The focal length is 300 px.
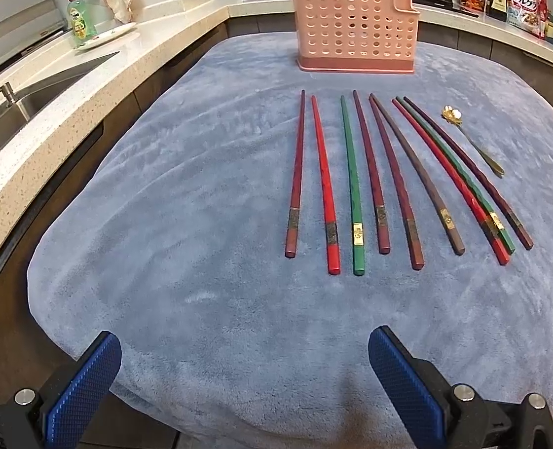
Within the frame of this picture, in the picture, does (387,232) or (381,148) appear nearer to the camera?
(387,232)

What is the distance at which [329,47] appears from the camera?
14.91 inches

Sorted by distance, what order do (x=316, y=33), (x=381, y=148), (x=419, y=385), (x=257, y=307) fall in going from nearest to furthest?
(x=419, y=385)
(x=257, y=307)
(x=381, y=148)
(x=316, y=33)

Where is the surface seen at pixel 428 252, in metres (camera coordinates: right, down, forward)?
(0.110, 0.018, 0.197)

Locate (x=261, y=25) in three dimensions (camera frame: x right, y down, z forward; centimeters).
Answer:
(-2.6, -57.8, 74.4)

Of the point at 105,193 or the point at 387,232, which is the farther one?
the point at 105,193

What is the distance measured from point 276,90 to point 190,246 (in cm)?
25.0

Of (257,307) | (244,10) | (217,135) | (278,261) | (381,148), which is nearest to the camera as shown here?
(257,307)

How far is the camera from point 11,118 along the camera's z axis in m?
0.503

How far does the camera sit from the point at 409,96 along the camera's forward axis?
347mm

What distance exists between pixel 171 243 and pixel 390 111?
28.0cm

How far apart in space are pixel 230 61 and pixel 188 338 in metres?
0.458

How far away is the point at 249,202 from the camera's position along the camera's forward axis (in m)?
0.238

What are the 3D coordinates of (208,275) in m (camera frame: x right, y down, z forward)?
(-0.045, 0.034, 0.199)

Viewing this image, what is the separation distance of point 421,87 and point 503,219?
0.812 ft

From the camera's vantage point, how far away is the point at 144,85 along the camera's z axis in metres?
0.438

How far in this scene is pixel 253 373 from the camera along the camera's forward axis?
0.511 feet

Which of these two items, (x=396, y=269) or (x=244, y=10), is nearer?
(x=396, y=269)

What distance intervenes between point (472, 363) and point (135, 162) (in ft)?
1.120

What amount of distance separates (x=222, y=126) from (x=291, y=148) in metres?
0.089

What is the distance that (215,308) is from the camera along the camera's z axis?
182 millimetres

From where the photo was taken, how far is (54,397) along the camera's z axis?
0.057 m

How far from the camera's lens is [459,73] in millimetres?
418
